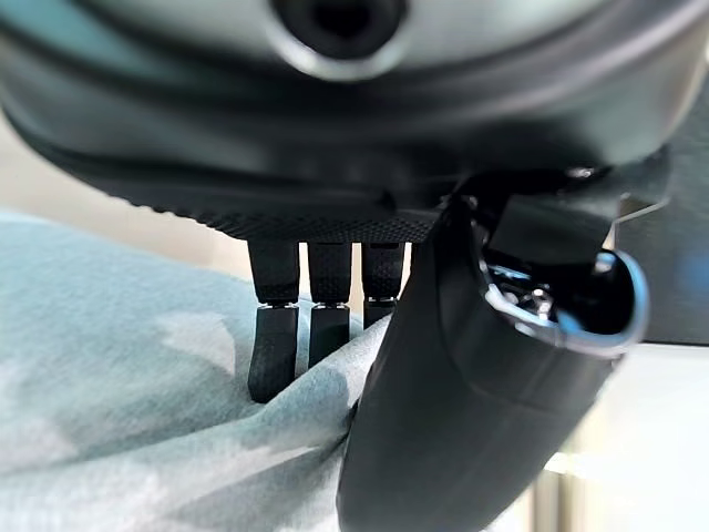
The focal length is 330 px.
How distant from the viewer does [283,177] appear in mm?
65

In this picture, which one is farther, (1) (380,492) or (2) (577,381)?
(1) (380,492)

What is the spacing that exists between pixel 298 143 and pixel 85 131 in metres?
0.04

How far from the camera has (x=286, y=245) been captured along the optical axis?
0.367 feet

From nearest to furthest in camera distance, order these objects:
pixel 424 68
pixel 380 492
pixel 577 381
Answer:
pixel 424 68, pixel 577 381, pixel 380 492

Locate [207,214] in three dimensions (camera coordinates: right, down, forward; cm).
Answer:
(-3.8, -1.5, 7.9)

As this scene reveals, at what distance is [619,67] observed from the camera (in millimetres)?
50

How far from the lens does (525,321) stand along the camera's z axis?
0.07m

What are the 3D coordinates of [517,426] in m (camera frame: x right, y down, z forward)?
(0.035, 0.035, 0.080)

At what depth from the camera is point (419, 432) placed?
0.300 feet

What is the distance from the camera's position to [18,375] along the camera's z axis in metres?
0.13

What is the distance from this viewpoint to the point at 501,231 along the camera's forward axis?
7.4 centimetres

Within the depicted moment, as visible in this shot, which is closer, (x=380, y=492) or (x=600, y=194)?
(x=600, y=194)

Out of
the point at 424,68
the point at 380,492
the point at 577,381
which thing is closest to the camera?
the point at 424,68

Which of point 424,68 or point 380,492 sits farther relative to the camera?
point 380,492

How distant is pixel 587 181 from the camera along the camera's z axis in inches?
2.71

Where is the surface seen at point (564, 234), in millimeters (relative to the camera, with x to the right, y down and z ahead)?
(42, -10, 72)

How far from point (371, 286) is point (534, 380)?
0.07 metres

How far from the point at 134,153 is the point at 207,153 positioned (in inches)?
0.52

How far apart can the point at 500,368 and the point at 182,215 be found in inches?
3.13

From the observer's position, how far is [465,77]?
0.05 metres

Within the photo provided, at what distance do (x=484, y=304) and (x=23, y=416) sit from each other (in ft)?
0.54

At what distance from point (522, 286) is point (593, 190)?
0.02m
